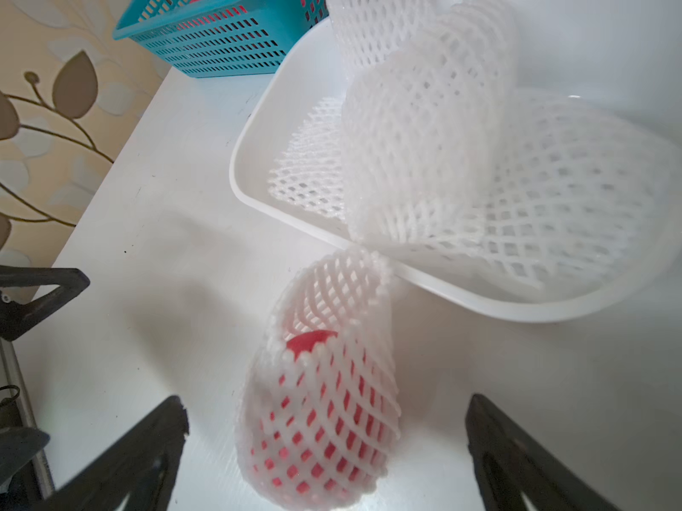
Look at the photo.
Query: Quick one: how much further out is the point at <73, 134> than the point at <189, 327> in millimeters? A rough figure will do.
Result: 232 mm.
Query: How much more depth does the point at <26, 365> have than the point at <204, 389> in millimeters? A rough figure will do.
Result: 157 mm.
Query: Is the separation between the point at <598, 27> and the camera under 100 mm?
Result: No.
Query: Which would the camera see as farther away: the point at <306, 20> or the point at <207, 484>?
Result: The point at <306, 20>.
